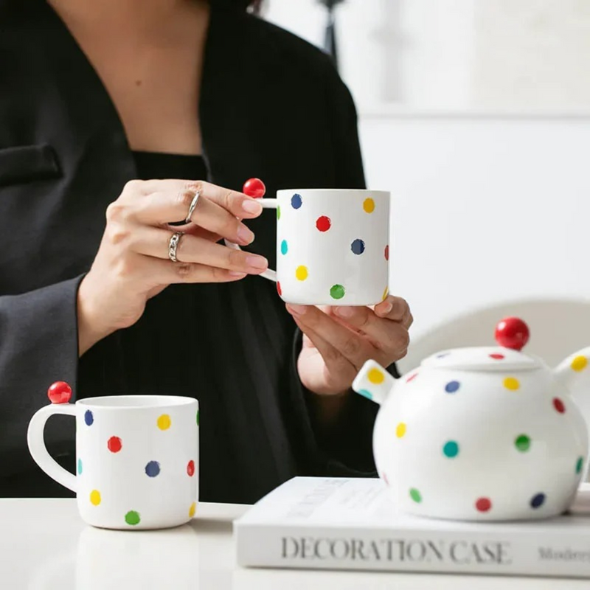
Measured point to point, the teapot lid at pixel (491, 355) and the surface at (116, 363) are 59.8 cm apart.
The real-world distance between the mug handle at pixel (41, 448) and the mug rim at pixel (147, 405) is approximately 8.2 cm.
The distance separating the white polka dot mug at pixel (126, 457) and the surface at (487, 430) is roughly 23.9 cm.
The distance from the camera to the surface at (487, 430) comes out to 96.3 cm.
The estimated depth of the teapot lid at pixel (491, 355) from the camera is 98.6 cm.
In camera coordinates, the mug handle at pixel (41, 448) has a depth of 112.8 cm.
